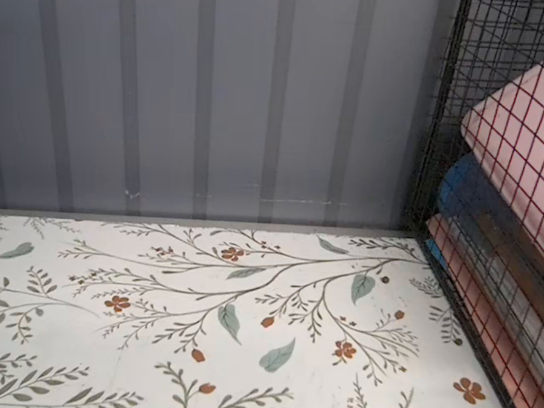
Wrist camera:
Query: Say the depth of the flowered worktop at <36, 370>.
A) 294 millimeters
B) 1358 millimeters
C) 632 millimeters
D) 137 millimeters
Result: A
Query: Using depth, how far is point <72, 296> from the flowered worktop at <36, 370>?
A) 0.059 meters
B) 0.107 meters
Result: A
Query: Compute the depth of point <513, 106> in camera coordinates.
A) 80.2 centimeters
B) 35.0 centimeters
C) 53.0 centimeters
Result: B
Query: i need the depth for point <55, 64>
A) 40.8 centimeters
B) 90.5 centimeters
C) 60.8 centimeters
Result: A
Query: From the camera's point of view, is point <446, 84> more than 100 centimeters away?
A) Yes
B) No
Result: B
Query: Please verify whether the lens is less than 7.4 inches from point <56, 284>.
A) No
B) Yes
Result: A
